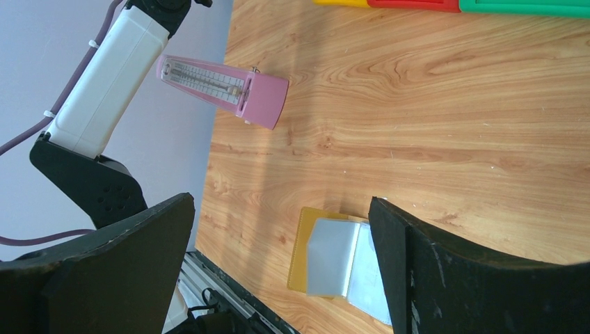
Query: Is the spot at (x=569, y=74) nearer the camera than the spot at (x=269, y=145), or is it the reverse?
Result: The spot at (x=569, y=74)
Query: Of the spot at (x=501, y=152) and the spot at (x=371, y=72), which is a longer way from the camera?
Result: The spot at (x=371, y=72)
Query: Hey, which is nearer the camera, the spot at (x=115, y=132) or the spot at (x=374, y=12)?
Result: The spot at (x=374, y=12)
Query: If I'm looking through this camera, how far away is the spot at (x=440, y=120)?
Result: About 12.1 inches
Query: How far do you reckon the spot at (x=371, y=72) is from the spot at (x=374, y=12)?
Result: About 3.3 inches
